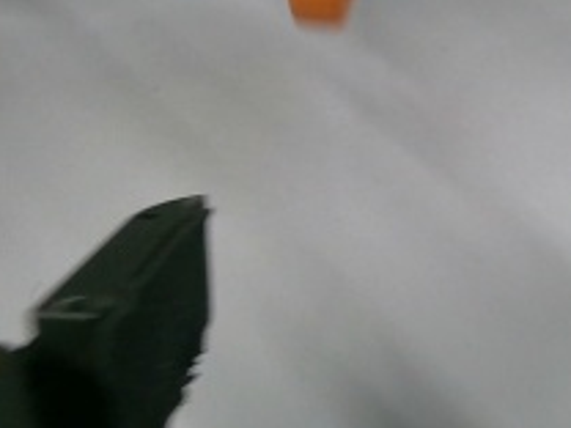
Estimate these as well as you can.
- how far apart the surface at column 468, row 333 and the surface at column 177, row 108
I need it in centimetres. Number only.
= 12.5
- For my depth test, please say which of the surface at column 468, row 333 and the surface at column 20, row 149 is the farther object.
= surface at column 20, row 149
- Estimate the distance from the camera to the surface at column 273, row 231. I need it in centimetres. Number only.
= 17.9
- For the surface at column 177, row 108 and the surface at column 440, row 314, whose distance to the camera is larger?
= surface at column 177, row 108
